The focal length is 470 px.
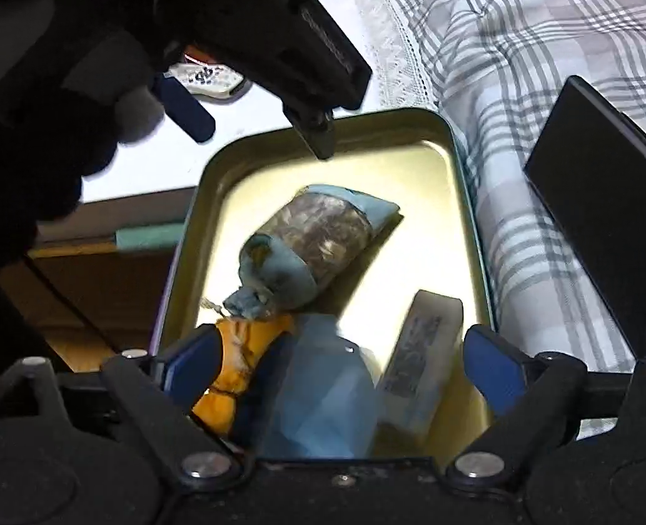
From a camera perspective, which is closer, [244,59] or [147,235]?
[244,59]

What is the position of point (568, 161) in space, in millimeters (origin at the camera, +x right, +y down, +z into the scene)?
(119, -47, 200)

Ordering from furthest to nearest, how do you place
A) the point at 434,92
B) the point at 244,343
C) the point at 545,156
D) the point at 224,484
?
1. the point at 434,92
2. the point at 244,343
3. the point at 545,156
4. the point at 224,484

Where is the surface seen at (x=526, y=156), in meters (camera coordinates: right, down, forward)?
(0.122, -0.062, 0.257)

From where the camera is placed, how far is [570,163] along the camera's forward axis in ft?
0.65

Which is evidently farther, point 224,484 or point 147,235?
point 147,235

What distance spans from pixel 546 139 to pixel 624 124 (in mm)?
51

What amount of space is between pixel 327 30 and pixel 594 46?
241mm

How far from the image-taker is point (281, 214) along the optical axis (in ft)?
1.04

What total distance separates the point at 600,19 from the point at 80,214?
0.56 metres

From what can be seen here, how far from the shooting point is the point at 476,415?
233 mm

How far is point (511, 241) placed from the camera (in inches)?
8.91

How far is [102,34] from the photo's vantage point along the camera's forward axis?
0.12 m

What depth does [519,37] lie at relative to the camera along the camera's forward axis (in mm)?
308

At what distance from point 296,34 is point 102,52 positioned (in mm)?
63

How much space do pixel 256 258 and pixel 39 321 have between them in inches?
27.77

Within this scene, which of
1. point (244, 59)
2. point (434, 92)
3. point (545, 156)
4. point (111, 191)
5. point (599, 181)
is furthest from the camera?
point (111, 191)

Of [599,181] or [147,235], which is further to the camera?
[147,235]

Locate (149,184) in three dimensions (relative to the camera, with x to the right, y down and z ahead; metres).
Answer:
(-0.181, -0.078, 0.458)

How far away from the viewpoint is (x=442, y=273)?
0.29 metres

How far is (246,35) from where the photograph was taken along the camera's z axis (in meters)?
0.14

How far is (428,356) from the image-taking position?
21.9cm

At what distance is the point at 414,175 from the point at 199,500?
317 mm
